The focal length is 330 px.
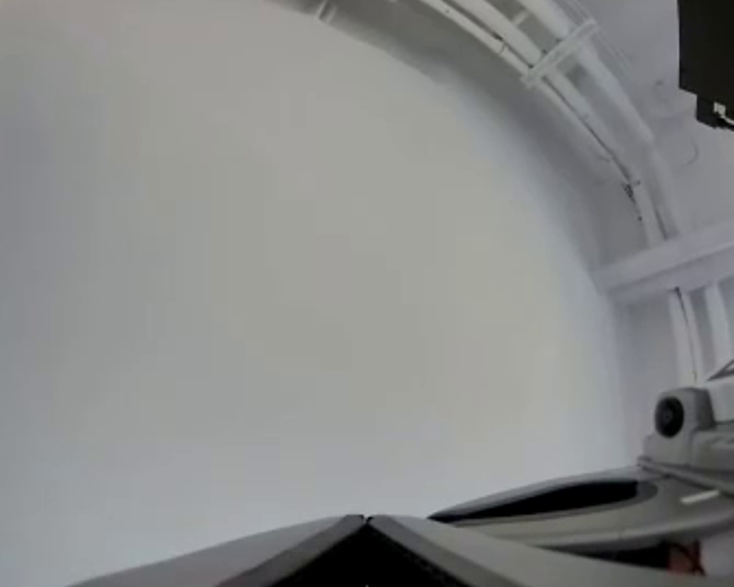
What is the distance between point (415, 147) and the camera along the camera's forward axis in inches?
50.10

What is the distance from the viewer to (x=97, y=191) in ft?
2.176

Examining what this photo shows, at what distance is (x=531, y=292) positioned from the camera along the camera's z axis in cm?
134.1

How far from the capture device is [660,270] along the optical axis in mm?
1479

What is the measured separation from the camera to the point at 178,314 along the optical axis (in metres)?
0.670

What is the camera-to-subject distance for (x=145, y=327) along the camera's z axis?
24.65 inches

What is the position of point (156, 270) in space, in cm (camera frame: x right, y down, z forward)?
(-47.5, -6.3, 67.7)

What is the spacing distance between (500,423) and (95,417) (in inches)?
44.87

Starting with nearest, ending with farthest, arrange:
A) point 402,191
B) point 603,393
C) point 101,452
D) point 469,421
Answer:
point 101,452, point 469,421, point 402,191, point 603,393

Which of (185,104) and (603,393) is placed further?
(603,393)

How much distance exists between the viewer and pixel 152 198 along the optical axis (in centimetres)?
72.7

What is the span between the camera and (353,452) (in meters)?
0.749

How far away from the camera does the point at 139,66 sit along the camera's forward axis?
2.716 ft

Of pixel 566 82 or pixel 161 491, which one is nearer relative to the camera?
pixel 161 491

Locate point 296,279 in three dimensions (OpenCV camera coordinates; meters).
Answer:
(-0.179, -0.038, 0.838)

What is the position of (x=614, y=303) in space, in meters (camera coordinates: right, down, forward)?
(1.543, 0.020, 1.811)

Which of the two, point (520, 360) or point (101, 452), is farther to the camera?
point (520, 360)

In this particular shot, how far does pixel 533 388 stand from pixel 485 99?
1621 millimetres

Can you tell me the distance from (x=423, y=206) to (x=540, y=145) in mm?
1361

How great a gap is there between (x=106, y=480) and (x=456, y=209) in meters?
1.354

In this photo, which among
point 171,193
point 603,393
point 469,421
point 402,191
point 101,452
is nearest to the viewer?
point 101,452

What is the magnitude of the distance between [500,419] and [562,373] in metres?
0.476

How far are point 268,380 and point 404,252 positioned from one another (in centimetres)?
57.9
